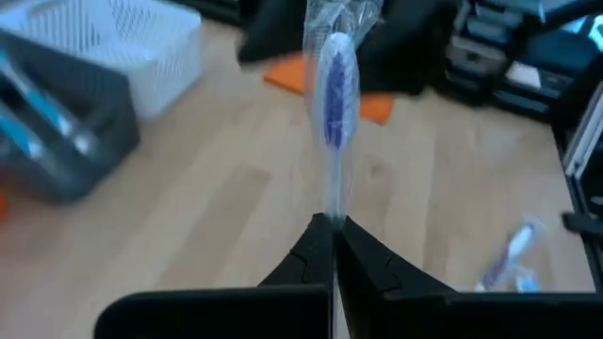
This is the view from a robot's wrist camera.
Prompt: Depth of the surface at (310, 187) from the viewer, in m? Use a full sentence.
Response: The distance between the lens and the surface at (310, 187) is 0.359 m.

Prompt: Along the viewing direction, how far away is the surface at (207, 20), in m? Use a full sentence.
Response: The distance between the lens and the surface at (207, 20) is 0.564 m.

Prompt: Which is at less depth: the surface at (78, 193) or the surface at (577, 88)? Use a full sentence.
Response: For the surface at (78, 193) versus the surface at (577, 88), closer to the camera is the surface at (78, 193).

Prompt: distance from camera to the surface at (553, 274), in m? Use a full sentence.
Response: The surface at (553, 274) appears at a camera distance of 0.326 m.

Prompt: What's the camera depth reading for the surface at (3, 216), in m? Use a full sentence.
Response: The range from the camera to the surface at (3, 216) is 0.292 m.

